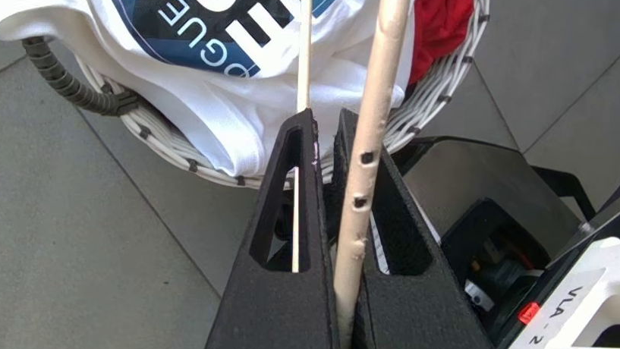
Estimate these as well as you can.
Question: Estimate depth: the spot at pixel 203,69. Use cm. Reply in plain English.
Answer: 30.5cm or so.

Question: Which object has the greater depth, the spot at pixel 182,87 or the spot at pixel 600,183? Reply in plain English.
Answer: The spot at pixel 600,183 sits farther back.

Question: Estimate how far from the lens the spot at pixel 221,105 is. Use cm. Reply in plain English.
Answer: I'd estimate 33.6cm.

